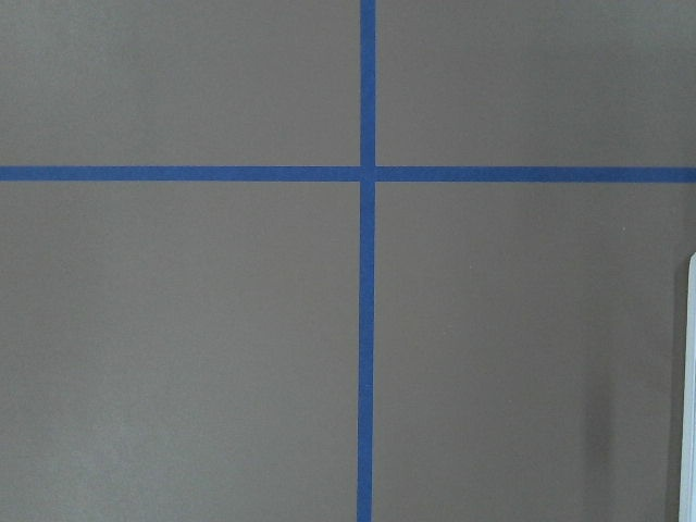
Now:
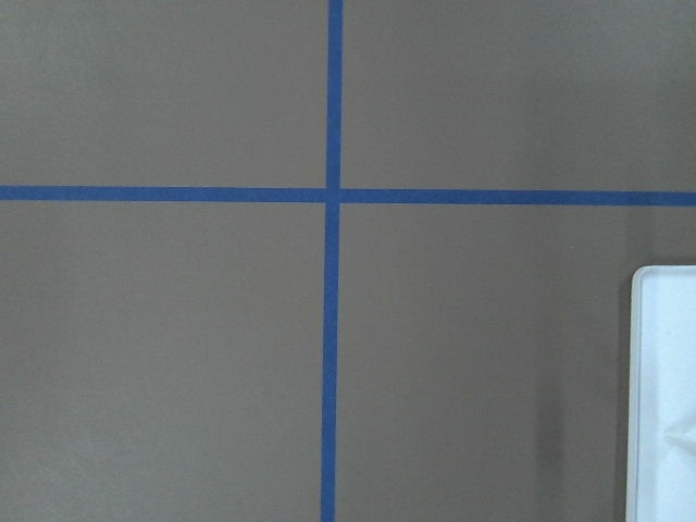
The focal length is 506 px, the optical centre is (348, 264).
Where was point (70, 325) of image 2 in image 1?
[97, 310]
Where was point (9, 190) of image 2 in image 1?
[33, 171]
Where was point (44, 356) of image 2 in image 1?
[71, 341]
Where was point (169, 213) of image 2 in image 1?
[197, 194]
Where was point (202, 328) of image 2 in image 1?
[232, 314]
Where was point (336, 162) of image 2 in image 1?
[371, 138]
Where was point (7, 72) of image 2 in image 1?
[29, 48]
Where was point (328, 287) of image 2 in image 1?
[363, 271]
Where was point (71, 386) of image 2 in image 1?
[99, 372]
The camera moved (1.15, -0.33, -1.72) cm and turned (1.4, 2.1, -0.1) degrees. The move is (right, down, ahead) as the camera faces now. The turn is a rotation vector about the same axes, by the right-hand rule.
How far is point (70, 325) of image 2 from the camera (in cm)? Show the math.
Match in image 1: (97, 310)
Lens distortion: small
With the camera's turn undone = (97, 310) rotated by (-1.4, -2.1, 0.1) degrees = (73, 323)
Parallax in x = 73 − 70 = 3 px, too small to triangulate
Estimated depth ≈ 35.4 cm
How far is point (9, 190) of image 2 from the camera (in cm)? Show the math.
Match in image 1: (33, 171)
Lens distortion: small
With the camera's turn undone = (33, 171) rotated by (-1.4, -2.1, 0.1) degrees = (8, 181)
Parallax in y = 181 − 190 = -9 px, too small to triangulate
Estimated depth ≈ 35.2 cm
